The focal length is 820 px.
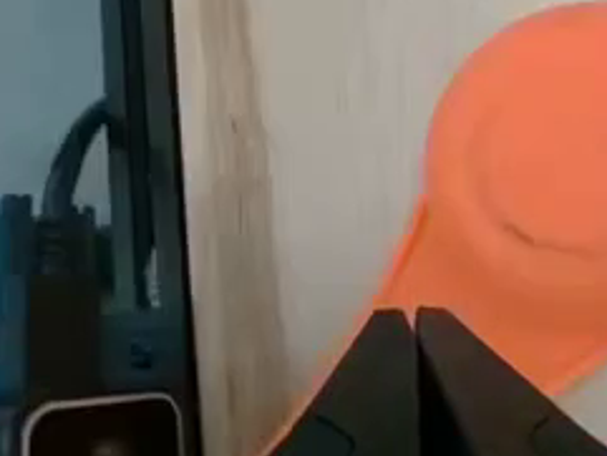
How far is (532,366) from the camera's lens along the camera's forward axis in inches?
6.21

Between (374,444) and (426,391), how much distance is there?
1.8 centimetres

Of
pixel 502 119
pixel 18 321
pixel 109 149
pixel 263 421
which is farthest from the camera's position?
pixel 109 149

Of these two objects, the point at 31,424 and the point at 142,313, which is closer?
the point at 31,424

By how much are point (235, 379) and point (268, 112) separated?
0.062 meters

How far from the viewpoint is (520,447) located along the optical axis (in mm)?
69

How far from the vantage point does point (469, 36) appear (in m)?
0.171

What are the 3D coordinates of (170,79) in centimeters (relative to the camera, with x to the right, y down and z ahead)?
(-3.3, -3.7, 20.4)

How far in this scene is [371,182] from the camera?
17.8 centimetres

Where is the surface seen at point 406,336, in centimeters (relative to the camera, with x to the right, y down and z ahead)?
(1.2, 1.3, 9.7)

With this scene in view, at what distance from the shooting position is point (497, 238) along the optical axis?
0.459ft

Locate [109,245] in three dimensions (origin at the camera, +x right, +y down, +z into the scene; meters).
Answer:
(-0.048, 0.004, 0.205)

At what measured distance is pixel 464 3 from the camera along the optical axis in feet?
0.564

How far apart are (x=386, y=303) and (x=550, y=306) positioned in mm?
37

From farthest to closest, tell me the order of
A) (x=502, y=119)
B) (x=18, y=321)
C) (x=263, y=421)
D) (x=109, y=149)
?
(x=109, y=149)
(x=263, y=421)
(x=18, y=321)
(x=502, y=119)

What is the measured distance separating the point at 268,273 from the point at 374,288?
0.086 ft

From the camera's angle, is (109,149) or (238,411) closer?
(238,411)

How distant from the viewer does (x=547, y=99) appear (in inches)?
5.41

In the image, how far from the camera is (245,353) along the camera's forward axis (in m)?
0.188

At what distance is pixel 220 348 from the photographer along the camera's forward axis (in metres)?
0.191

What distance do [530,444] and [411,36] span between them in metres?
0.123

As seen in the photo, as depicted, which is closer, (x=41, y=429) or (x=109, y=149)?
(x=41, y=429)

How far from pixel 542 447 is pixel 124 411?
111mm
